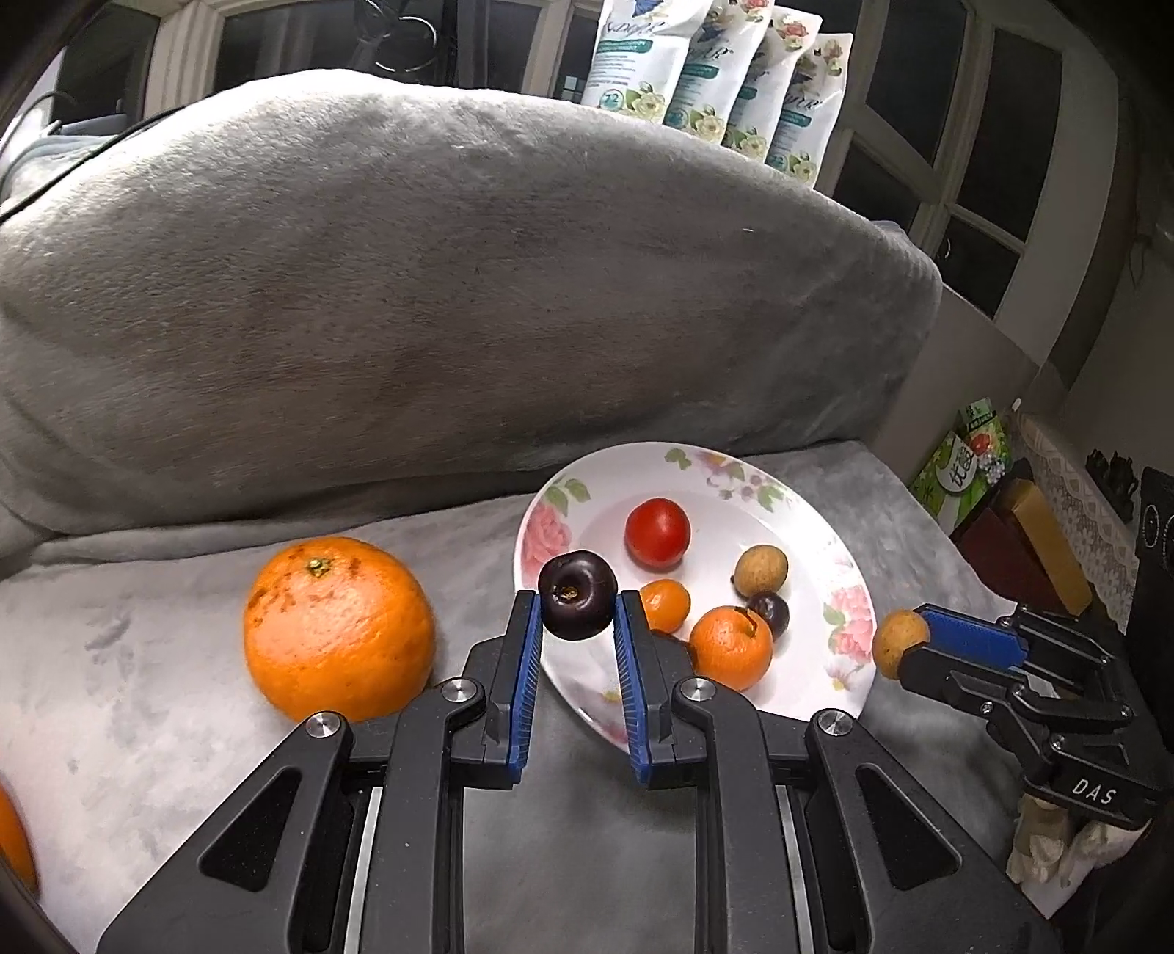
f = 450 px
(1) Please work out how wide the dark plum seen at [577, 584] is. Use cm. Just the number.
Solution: 2.1
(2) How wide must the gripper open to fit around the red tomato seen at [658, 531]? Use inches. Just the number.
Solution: 1.3
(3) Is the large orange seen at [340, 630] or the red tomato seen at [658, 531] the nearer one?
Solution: large orange
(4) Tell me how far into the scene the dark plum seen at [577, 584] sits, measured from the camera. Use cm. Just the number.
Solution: 11.8
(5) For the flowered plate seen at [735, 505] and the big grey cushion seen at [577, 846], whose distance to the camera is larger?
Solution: flowered plate
